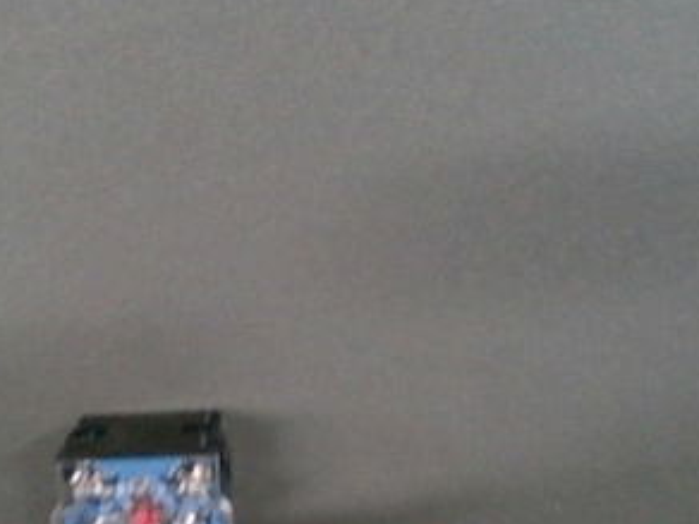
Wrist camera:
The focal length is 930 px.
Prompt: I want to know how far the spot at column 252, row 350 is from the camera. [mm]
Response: 205 millimeters.

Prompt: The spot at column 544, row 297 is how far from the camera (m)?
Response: 0.211 meters.

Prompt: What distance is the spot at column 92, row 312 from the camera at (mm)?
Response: 199 millimeters.

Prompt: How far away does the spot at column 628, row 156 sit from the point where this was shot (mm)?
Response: 208 millimeters.

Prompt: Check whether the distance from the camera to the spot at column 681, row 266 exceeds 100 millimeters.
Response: Yes.

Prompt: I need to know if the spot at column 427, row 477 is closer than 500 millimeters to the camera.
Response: Yes.

